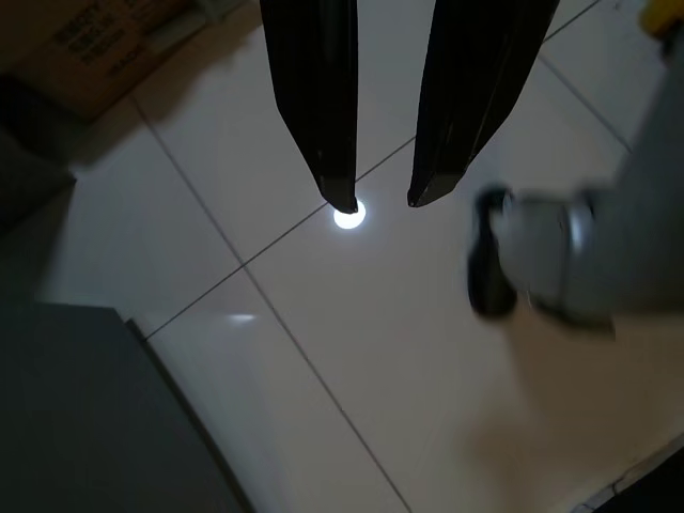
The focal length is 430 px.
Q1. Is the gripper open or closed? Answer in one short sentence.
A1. The gripper is open.

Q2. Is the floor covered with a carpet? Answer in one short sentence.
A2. No, the floor is tiled.

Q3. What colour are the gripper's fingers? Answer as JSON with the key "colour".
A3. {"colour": "black"}

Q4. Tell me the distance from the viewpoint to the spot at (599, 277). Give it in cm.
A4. Roughly 23.2 centimeters.

